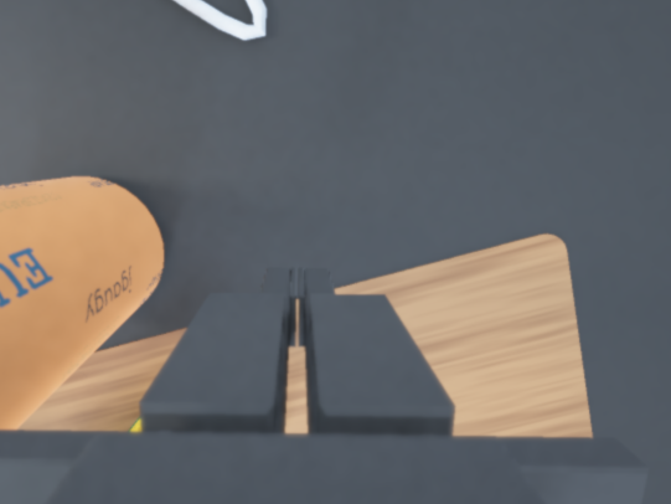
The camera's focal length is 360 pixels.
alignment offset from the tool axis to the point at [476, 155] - 78 mm right and 50 mm up.
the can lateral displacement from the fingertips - 62 mm left.
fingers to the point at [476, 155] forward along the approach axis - 30 mm.
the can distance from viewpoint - 77 mm.
